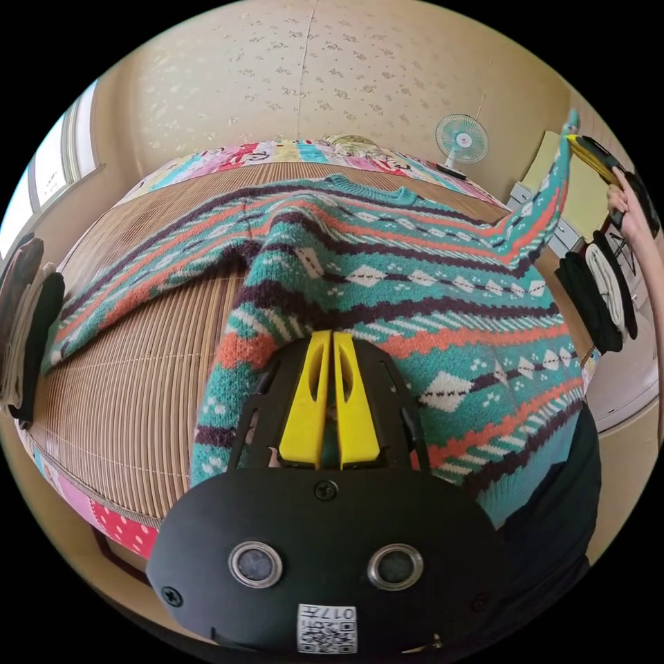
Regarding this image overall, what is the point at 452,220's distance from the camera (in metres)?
0.375

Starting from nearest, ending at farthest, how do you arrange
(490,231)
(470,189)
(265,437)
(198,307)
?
(265,437) < (198,307) < (490,231) < (470,189)

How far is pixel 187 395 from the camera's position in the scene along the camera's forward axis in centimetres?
14.2

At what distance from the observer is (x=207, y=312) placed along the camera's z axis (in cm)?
18.9

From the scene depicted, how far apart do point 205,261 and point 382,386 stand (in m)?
0.233

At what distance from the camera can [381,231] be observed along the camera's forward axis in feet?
0.920

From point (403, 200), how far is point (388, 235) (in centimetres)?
23.6

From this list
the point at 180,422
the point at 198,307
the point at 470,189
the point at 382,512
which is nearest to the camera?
the point at 382,512

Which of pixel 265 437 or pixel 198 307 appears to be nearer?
pixel 265 437

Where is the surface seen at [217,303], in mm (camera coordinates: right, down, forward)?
(-131, -39, 196)

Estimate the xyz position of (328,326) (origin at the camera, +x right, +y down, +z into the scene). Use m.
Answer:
(-0.005, -0.011, 0.182)

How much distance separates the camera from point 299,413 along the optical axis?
7.6 cm

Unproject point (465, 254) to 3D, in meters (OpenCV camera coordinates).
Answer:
(0.242, -0.156, 0.297)

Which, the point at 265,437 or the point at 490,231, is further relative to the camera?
the point at 490,231

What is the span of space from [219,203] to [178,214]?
0.196 meters

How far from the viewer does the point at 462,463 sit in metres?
0.124

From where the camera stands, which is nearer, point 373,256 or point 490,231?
point 373,256

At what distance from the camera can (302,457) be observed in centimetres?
6.1

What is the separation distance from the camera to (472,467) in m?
0.121

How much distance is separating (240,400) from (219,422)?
2.0cm

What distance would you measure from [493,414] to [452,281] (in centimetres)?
18.6

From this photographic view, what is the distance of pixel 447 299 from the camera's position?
0.216 m

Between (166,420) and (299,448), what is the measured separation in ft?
0.510
